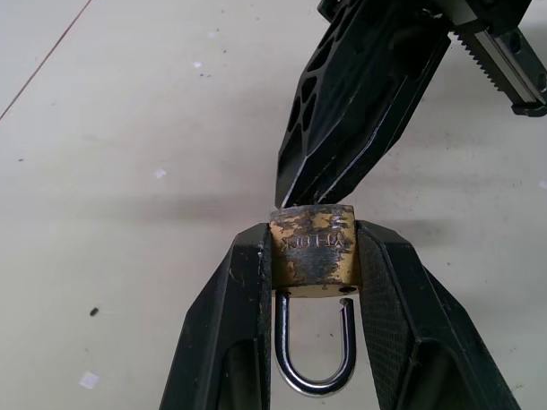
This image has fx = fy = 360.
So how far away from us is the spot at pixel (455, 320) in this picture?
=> About 6.1 cm.
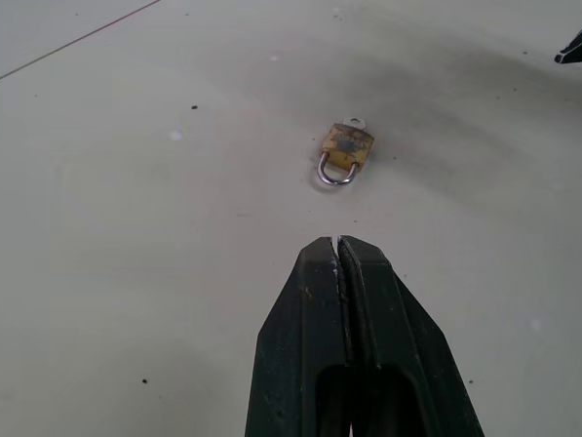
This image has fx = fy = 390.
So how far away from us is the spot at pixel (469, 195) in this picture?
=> About 19.8 cm.
